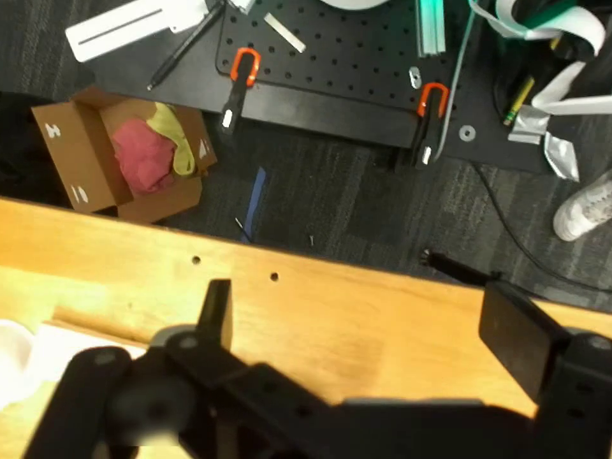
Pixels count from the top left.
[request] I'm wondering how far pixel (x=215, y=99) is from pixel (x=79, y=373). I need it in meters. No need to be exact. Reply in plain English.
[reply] Pixel (x=79, y=373) and pixel (x=215, y=99) sit about 0.53 metres from each other.
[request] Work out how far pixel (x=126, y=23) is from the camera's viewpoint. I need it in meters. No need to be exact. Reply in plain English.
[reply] The scene depth at pixel (x=126, y=23) is 0.56 metres.
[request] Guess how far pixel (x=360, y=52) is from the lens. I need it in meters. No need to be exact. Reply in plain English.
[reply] Pixel (x=360, y=52) appears at a camera distance of 0.57 metres.
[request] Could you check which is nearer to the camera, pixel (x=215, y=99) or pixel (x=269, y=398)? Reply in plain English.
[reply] For pixel (x=215, y=99) versus pixel (x=269, y=398), closer to the camera is pixel (x=269, y=398).
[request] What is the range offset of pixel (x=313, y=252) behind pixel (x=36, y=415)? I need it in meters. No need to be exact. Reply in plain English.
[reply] Pixel (x=313, y=252) is farther from the camera than pixel (x=36, y=415) by 0.95 metres.
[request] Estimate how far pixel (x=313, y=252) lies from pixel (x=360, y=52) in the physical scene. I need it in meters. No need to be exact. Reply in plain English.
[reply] As the crow flies, pixel (x=360, y=52) to pixel (x=313, y=252) is 0.90 metres.
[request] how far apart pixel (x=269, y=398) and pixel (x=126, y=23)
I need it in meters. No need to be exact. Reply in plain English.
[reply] Going straight from pixel (x=269, y=398) to pixel (x=126, y=23) covers 0.60 metres.
